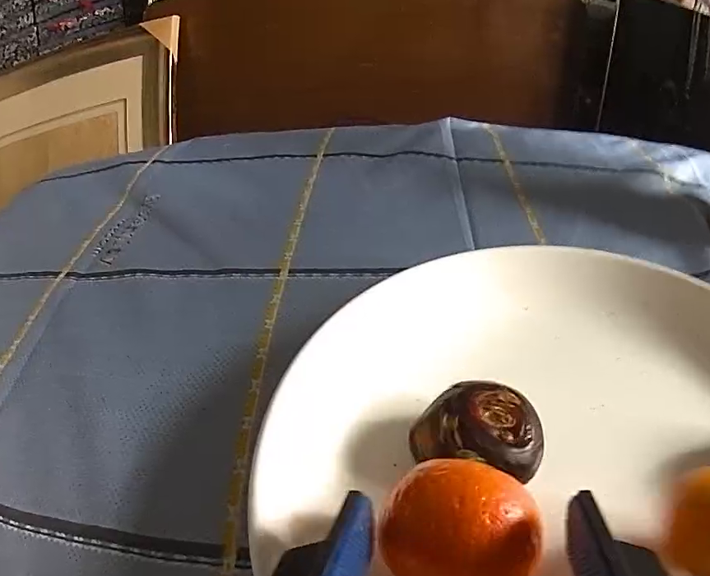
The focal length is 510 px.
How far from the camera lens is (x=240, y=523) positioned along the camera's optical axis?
0.162 m

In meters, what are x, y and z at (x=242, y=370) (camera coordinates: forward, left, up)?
(0.222, 0.051, -0.035)

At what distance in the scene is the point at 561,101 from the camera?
38.43 inches

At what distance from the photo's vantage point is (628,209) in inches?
13.80

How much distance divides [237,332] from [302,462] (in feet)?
0.357

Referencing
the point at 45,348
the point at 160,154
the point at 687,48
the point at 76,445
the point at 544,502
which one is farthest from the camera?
the point at 687,48

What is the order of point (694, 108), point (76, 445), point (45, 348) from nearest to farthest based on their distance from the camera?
point (76, 445) < point (45, 348) < point (694, 108)

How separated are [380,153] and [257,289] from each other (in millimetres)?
198

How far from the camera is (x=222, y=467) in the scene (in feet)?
0.595

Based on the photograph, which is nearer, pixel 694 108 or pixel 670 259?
pixel 670 259

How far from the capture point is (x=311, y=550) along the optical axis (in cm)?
9.2

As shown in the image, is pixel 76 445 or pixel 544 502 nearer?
pixel 544 502

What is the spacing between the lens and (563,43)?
91.4cm

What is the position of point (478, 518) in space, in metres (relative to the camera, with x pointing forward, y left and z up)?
(0.101, -0.026, -0.051)

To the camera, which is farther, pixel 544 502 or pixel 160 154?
pixel 160 154

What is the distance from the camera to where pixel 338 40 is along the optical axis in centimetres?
93.4

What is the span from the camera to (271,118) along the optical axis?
1.004 m

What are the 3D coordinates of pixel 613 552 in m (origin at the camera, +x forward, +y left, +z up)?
(0.076, -0.047, -0.049)

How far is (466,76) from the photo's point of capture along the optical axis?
96.5 cm

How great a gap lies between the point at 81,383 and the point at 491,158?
1.159 feet

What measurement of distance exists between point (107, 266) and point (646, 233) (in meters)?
0.370

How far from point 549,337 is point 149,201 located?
30.8cm

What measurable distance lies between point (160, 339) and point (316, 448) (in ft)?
0.409
